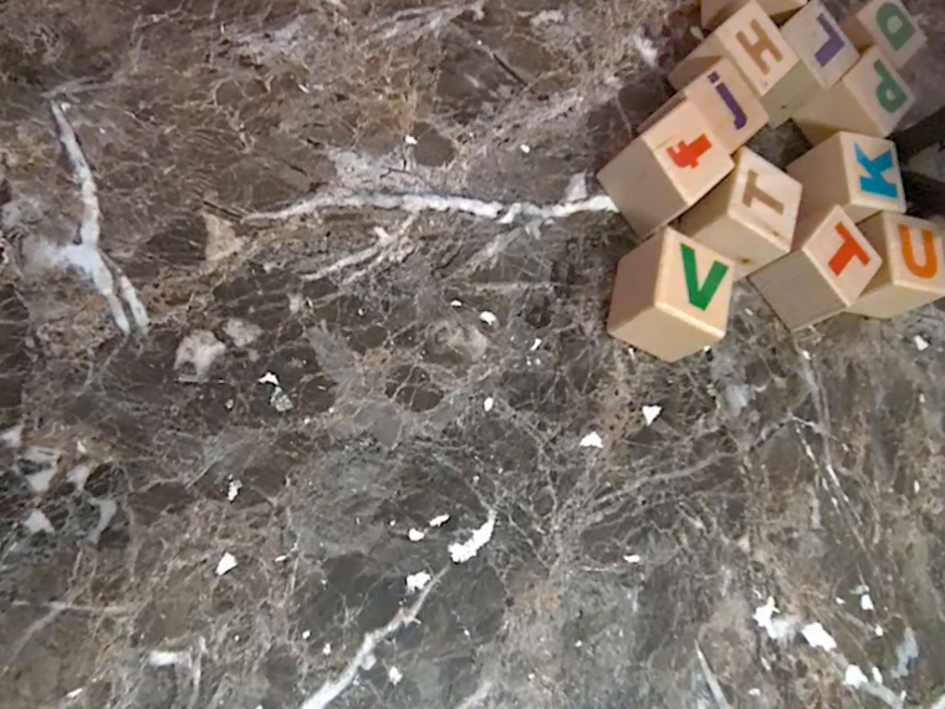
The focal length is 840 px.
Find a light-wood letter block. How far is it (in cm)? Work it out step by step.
Location: (672, 297)
Edges: (618, 270), (726, 322)
Apparent size = sqrt((726 - 618)^2 + (322 - 270)^2) = 120 px
Physical size: about 4.1 cm
Distance = focal length * physical size / apparent size = 840 * 4.1 / 120 = 28.7 cm
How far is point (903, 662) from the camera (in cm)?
32.2
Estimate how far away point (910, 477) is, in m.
0.345
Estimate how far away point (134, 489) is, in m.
0.237
